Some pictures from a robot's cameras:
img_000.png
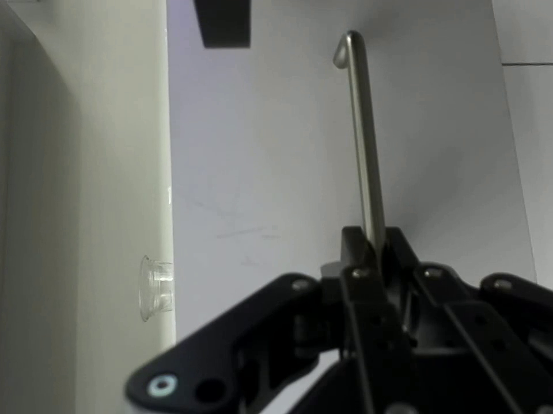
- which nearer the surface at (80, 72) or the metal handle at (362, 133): metal handle at (362, 133)
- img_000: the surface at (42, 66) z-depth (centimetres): 111.8
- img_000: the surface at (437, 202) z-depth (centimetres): 18.2
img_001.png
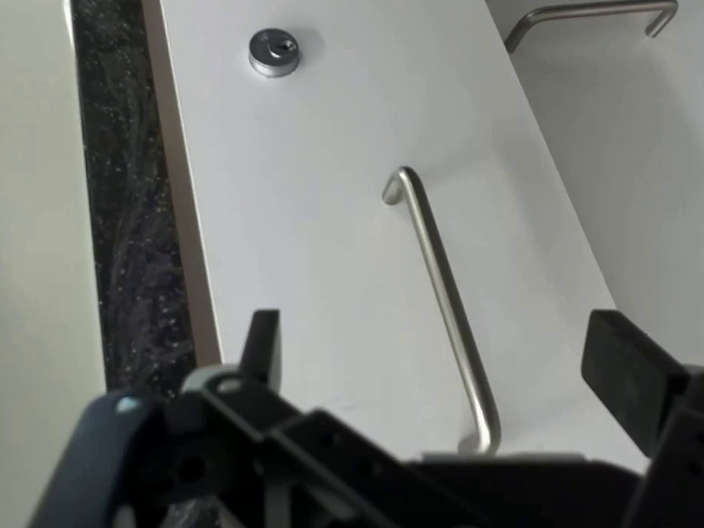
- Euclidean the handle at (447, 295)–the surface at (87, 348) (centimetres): 75.8
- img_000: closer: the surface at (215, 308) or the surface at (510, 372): surface at (510, 372)
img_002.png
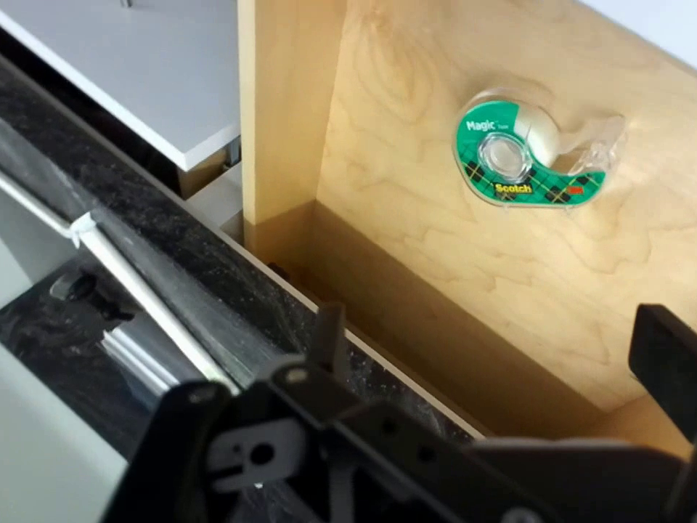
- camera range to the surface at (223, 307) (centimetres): 39.5
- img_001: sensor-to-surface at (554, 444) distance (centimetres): 20.3
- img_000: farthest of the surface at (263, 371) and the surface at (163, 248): surface at (163, 248)
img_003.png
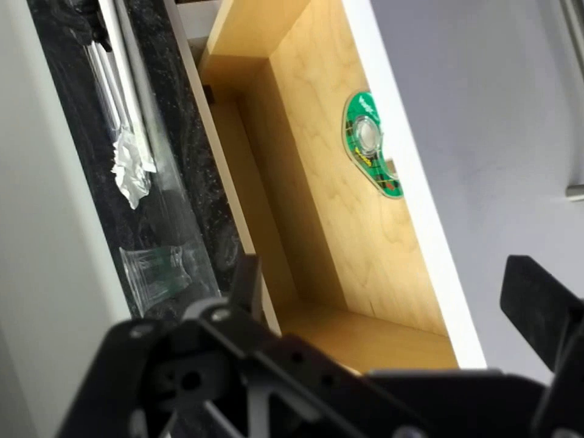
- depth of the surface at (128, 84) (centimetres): 54.1
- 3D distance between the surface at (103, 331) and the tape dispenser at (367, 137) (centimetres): 76.0
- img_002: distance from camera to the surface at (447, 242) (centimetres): 46.8
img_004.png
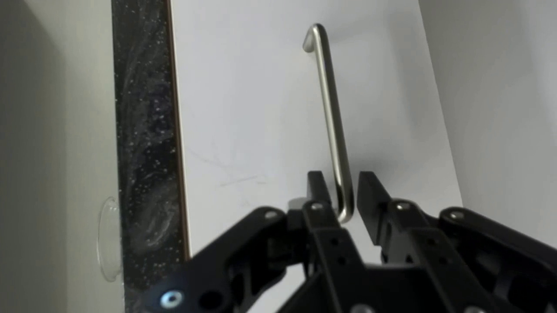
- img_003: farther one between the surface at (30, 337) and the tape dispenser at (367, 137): surface at (30, 337)
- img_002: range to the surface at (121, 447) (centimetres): 90.4
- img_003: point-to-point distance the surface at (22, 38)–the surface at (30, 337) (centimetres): 62.2
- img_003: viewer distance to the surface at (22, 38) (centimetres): 95.0
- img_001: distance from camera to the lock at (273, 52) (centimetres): 24.6
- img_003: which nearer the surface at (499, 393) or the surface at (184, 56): surface at (499, 393)
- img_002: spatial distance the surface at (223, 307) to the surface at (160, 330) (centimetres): 23.2
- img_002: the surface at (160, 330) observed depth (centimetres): 59.4
